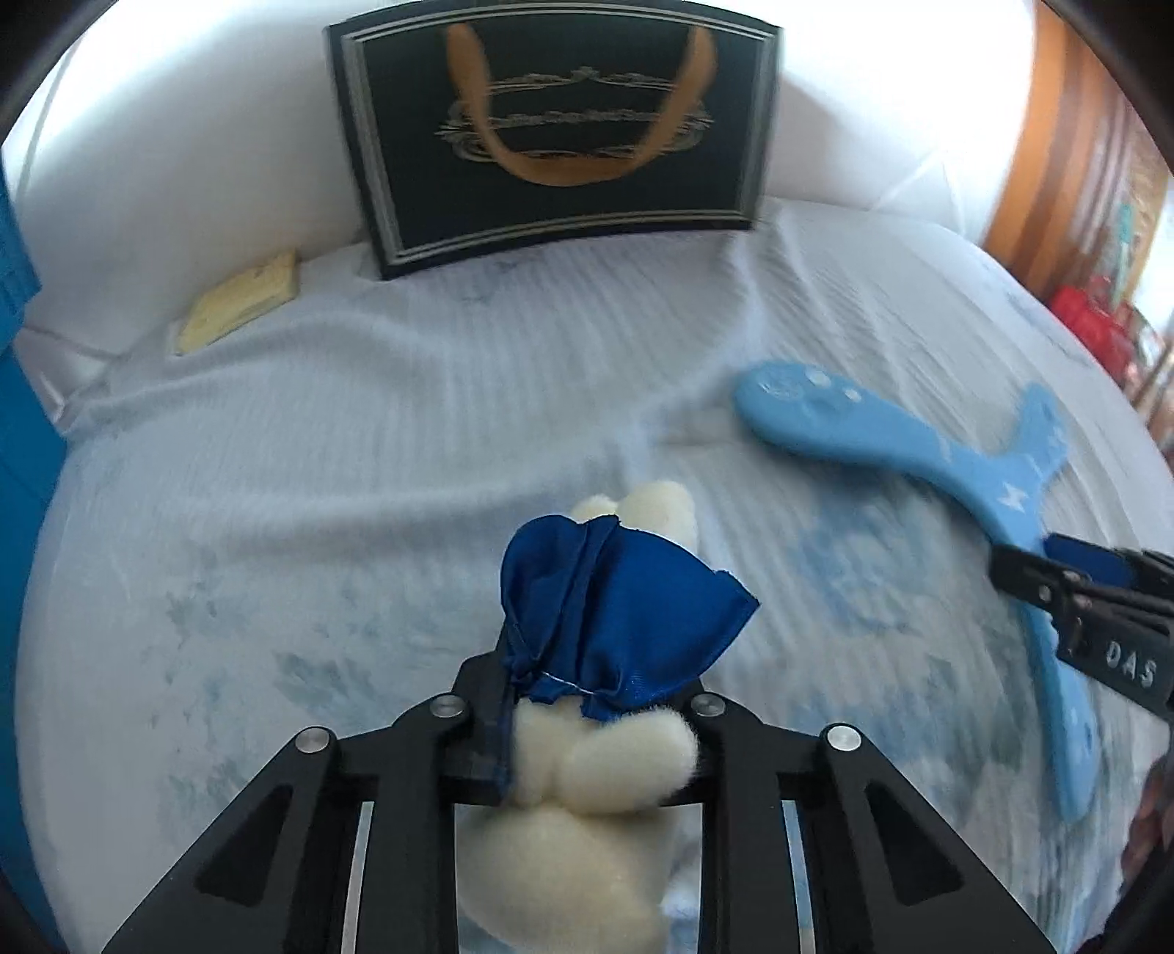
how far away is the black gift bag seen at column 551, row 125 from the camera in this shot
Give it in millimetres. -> It's roughly 190 millimetres from the lens.
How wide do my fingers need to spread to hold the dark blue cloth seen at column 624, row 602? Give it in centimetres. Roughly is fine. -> That'd be about 5 centimetres.
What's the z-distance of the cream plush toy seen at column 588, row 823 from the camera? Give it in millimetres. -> 68 millimetres, roughly.
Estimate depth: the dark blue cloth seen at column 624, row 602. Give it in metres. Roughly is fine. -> That's 0.09 metres.
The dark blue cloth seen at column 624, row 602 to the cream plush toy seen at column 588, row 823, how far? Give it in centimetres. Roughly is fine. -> Straight line: 4 centimetres.
